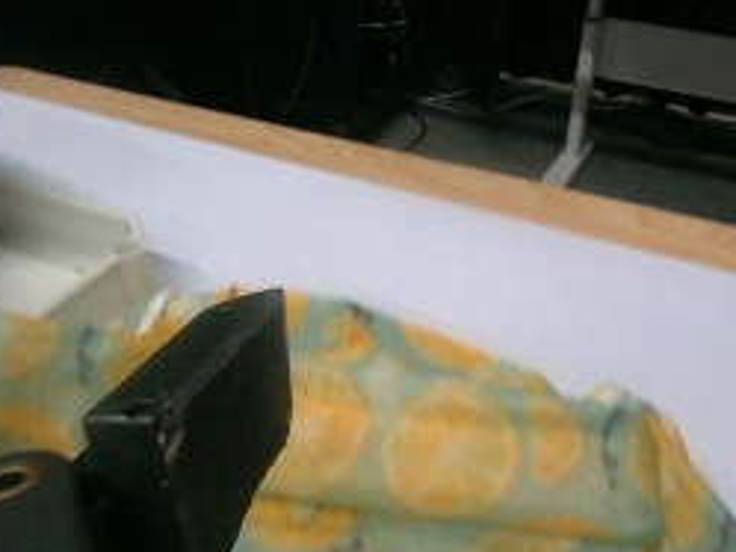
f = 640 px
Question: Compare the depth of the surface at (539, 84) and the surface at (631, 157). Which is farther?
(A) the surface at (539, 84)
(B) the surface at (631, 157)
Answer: A

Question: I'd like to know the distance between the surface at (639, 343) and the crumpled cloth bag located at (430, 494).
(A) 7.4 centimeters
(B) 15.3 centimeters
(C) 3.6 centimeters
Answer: B

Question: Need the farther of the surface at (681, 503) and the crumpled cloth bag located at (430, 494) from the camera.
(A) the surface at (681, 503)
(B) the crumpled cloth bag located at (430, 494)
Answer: B

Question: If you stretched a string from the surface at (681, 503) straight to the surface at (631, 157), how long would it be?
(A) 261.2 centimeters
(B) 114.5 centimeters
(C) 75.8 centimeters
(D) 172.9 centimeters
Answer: D

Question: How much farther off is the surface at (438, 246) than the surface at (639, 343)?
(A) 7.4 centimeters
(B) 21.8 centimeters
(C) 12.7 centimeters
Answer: A

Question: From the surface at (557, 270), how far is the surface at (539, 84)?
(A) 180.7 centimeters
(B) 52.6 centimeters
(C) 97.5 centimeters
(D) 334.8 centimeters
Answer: A

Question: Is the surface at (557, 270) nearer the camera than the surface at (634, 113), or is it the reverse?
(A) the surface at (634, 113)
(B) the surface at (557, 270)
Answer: B

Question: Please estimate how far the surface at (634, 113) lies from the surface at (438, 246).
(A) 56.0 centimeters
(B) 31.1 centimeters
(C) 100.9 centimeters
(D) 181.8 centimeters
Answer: D

